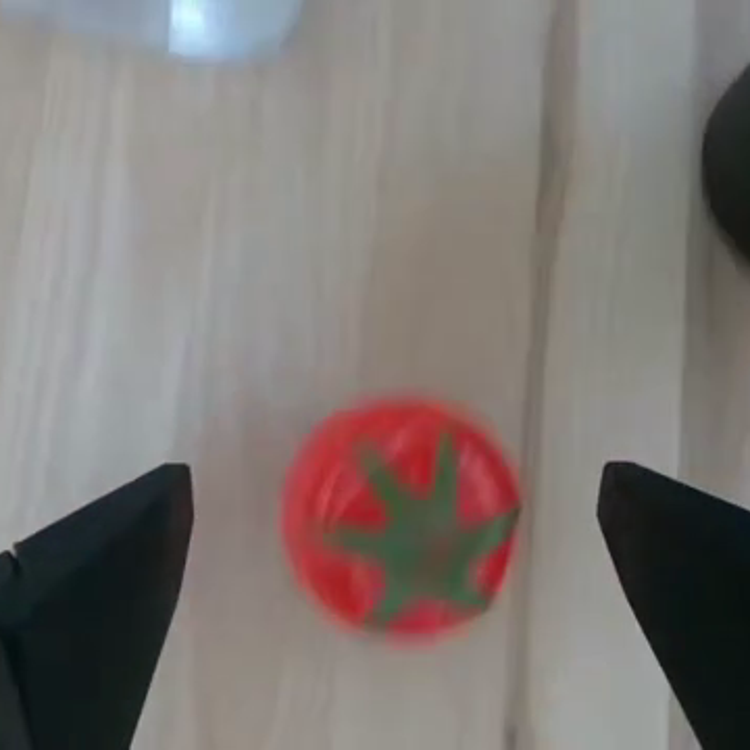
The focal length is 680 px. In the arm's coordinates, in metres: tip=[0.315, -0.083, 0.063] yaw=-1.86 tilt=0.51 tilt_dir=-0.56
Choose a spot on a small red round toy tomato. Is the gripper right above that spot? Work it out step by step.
Small red round toy tomato: pixel (403, 492)
Spot straight below the gripper: (373, 494)
Gap right in the image ≈ 0.006 m
Gap up in the image ≈ 0.001 m
Image right, in the arm's axes = (cos(yaw), sin(yaw)) = (cos(-1.86), sin(-1.86)) = (-0.285, -0.958)
Image up, in the arm's axes = (-sin(yaw), cos(yaw)) = (0.958, -0.285)
Move = gap right · image right + gap up · image up = 0.006 · (-0.285, -0.958) + 0.001 · (0.958, -0.285) = (-0.001, -0.006) m
Goal = tip + move = (0.315, -0.083) + (-0.001, -0.006) = (0.314, -0.089) m
Length of the move = √((-0.001)² + (-0.006)²) = 0.006 m
Lined up (within 0.02 m)? 0.006 < 0.02, so yes
